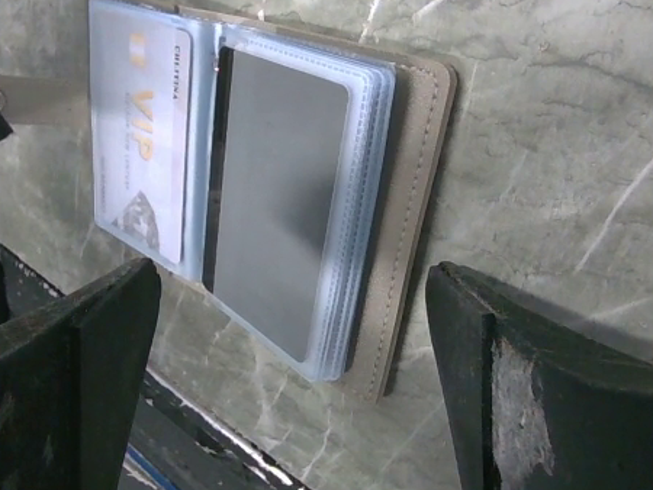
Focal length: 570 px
Operator: how far is the point at <557, 266> from the point at <649, 28> in real life
Answer in a sentence.
Robot: In the real scene, the point at <649, 28> and the point at <557, 266> are separated by 54 millimetres, point to point.
Operator: Quick one: depth of the dark card at pixel <276, 200>? Answer in a sentence.
Robot: The camera's distance to the dark card at pixel <276, 200> comes out to 167 millimetres.
Operator: Distance of the point at <557, 266> from the lens? Answer in a sentence.
Robot: Seen from the camera, the point at <557, 266> lies at a depth of 133 millimetres.
